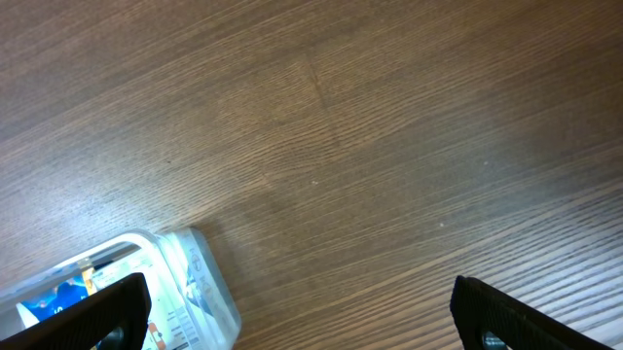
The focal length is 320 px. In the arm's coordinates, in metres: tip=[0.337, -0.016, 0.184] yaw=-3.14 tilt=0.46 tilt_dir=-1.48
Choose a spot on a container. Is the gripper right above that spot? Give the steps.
Container: at (196, 322)
Going straight down, the gripper lands at: (319, 218)
Error right in the picture ≈ -0.096 m
Error up in the picture ≈ -0.080 m
Picture right, in the arm's axes = (cos(yaw), sin(yaw)) = (cos(-3.14), sin(-3.14)) = (-1.000, -0.002)
Picture up, in the arm's axes = (-sin(yaw), cos(yaw)) = (0.002, -1.000)
Move = error right · picture right + error up · picture up = -0.096 · (-1.000, -0.002) + (-0.080) · (0.002, -1.000) = (0.096, 0.080) m
Target = tip + move = (0.337, -0.016) + (0.096, 0.080) = (0.433, 0.064) m
Distance to move = √(0.096² + 0.080²) = 0.125 m
Lined up (within 0.02 m)? 0.125 ≥ 0.02, so no
